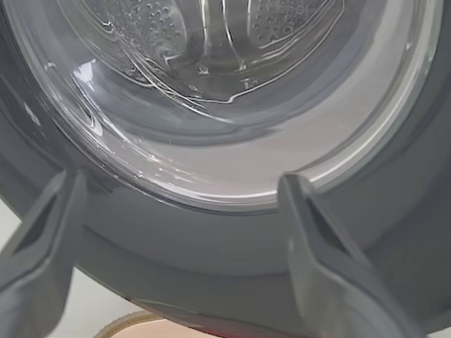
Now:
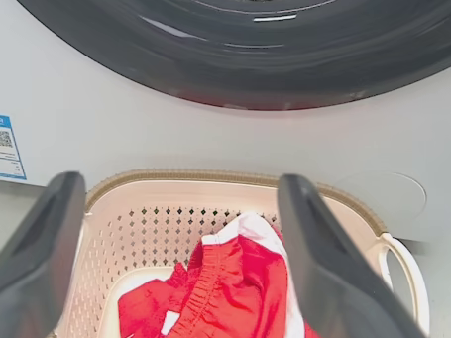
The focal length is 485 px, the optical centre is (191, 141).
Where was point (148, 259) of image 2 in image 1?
out of view
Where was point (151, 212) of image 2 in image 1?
out of view
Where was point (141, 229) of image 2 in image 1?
out of view
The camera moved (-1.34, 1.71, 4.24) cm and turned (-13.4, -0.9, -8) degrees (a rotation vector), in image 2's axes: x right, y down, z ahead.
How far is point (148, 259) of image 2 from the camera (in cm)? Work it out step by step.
In image 1: out of view, so can't triangulate
Depth by eye ~ 50.4 cm
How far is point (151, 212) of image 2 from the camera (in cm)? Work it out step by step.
In image 1: out of view, so can't triangulate
Depth by eye ~ 47.9 cm
